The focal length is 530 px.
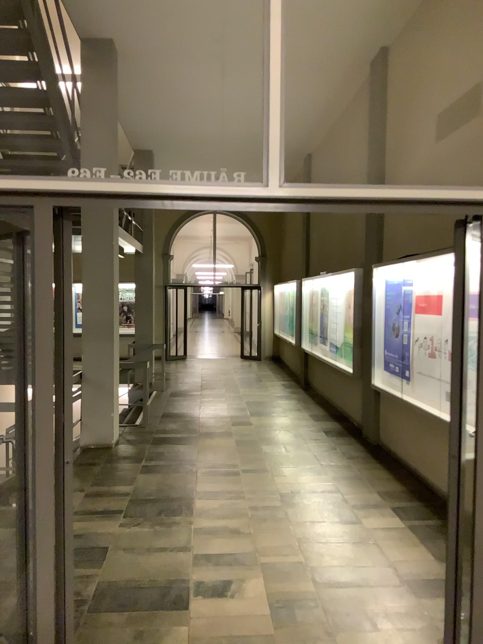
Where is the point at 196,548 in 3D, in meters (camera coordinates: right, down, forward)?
(-0.31, 1.63, 3.72)

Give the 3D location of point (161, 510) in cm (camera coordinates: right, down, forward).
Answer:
(-65, 160, 436)

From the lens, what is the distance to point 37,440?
6.57 ft

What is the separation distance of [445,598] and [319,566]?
122 centimetres

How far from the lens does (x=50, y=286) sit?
2074 millimetres

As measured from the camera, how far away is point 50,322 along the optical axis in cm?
209

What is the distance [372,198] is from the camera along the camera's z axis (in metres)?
2.06

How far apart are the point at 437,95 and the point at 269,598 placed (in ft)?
14.1

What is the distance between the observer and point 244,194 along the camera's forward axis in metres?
2.00

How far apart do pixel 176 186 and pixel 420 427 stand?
12.6ft

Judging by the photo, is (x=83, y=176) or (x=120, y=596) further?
(x=120, y=596)

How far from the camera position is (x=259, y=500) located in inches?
180

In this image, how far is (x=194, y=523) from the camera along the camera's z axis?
4.12 metres

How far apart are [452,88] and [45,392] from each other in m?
4.25

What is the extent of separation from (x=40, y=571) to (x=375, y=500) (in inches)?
132

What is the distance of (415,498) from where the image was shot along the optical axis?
15.5ft

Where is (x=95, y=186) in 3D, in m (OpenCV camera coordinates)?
(-0.53, -0.47, 1.94)

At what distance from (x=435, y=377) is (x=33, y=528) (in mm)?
3687

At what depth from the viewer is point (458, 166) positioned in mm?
4559
